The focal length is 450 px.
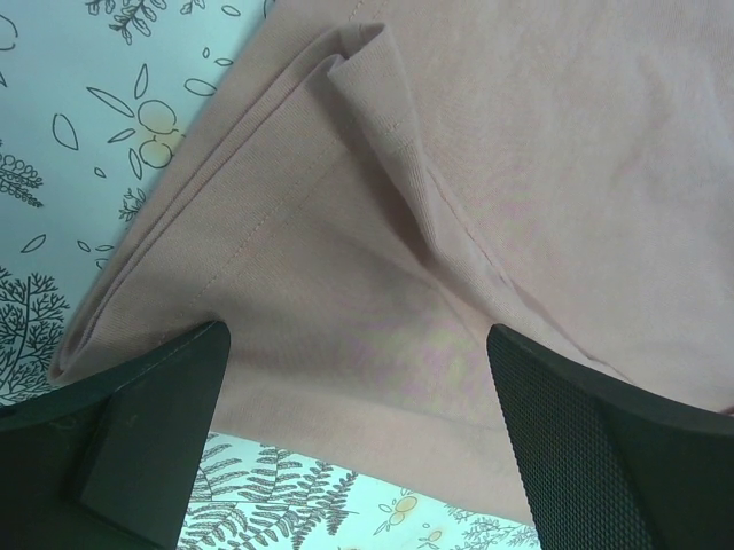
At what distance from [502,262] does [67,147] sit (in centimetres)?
16.0

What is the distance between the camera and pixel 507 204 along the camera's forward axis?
182mm

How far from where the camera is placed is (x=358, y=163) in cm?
14.6

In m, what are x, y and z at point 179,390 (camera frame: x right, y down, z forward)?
(-0.045, 0.028, 0.112)

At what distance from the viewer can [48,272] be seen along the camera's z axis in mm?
125

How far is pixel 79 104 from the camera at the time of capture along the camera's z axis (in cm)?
11.3

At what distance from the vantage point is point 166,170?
0.127 metres

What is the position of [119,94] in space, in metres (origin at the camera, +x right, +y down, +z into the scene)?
(-0.062, -0.048, 0.116)

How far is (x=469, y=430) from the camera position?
22.4 cm

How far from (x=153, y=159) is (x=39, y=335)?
0.062 metres

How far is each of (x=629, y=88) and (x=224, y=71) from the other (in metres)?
0.162

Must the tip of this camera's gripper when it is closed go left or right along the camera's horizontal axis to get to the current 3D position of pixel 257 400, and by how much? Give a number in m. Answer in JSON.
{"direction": "left", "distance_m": 0.036}

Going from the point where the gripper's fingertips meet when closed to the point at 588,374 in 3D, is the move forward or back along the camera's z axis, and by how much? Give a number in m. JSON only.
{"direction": "back", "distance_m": 0.050}

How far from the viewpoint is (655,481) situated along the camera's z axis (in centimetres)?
6.5

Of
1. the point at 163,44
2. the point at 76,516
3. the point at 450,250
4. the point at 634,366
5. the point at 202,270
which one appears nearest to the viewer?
the point at 76,516

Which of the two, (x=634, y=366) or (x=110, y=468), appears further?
(x=634, y=366)

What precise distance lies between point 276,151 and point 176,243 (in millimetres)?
41

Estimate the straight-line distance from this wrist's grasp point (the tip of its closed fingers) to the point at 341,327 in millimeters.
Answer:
21

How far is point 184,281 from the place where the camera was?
0.138 m

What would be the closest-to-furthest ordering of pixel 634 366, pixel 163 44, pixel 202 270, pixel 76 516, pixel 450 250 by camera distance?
pixel 76 516 → pixel 163 44 → pixel 202 270 → pixel 450 250 → pixel 634 366

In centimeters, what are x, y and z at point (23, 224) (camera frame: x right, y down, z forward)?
(-8.9, -1.5, 11.8)

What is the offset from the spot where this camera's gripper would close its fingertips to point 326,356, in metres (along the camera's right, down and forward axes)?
(-0.011, 0.012, 0.022)

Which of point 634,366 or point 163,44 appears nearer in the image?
point 163,44

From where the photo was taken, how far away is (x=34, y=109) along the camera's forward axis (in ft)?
0.361

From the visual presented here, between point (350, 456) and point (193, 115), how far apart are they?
5.96 inches

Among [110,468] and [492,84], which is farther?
[492,84]

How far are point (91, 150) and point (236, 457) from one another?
0.123m
